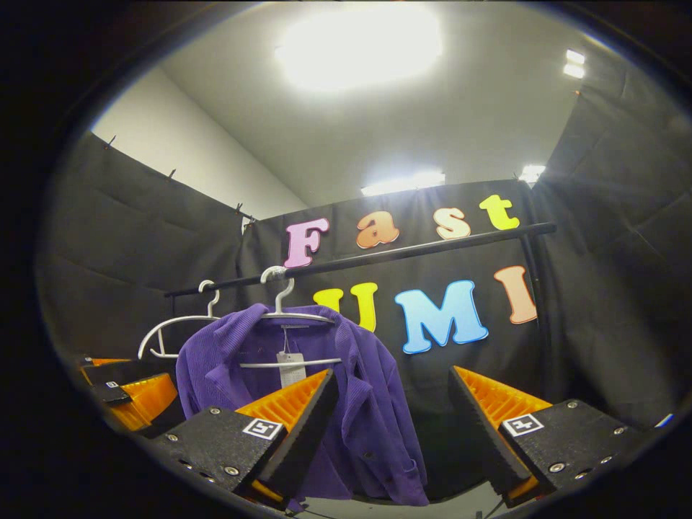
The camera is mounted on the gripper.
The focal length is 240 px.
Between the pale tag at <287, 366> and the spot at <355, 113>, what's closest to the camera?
Closer: the pale tag at <287, 366>
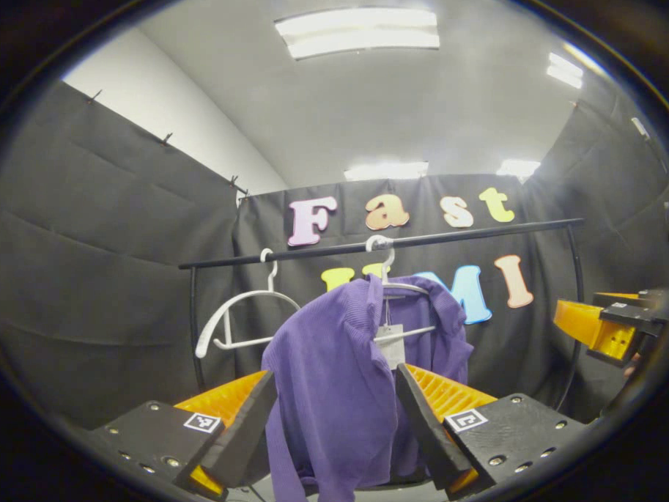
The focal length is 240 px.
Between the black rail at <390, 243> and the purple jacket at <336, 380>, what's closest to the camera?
Closer: the purple jacket
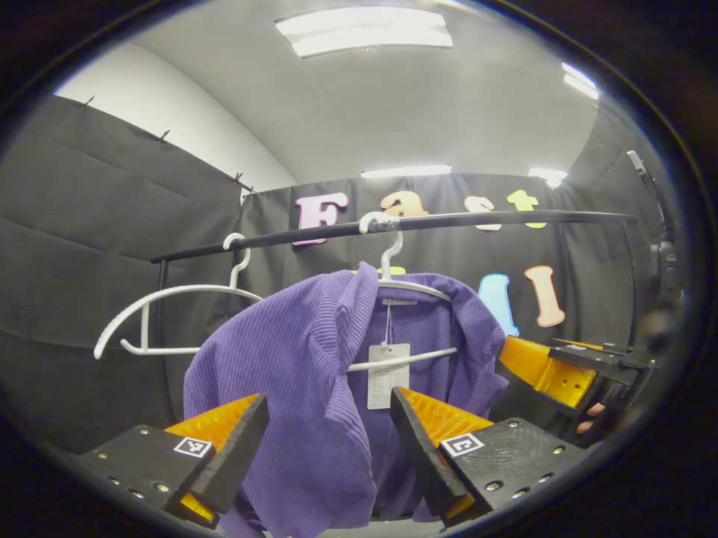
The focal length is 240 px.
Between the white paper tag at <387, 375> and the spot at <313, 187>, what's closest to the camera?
Closer: the white paper tag at <387, 375>
